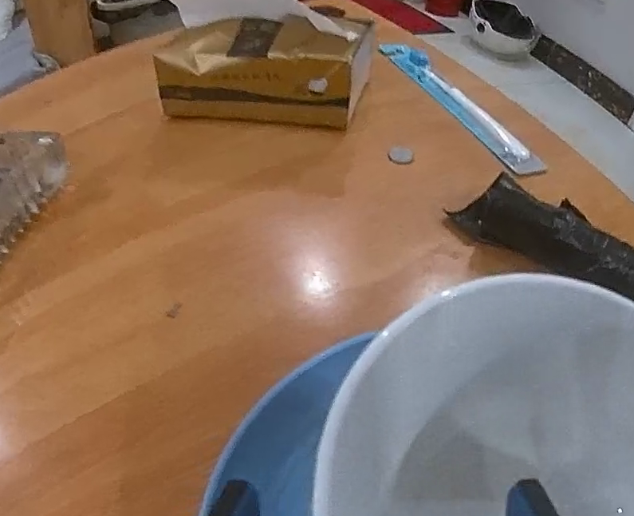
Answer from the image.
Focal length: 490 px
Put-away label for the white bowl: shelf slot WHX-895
Q: What's the depth of the blue packaged toothbrush at <466, 105> in this frame?
A: ~40 centimeters
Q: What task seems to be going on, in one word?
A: Stacking
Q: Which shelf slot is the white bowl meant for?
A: Slot WHX-895
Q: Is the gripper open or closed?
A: Open
Q: Distance of the gold tissue box at <263, 73> from the lens?
A: ~35 centimeters
Q: Let me know the depth of the round wooden table at <108, 340>.
A: ~25 centimeters
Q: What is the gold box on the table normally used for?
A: It is normally used for holding and dispensing tissues.
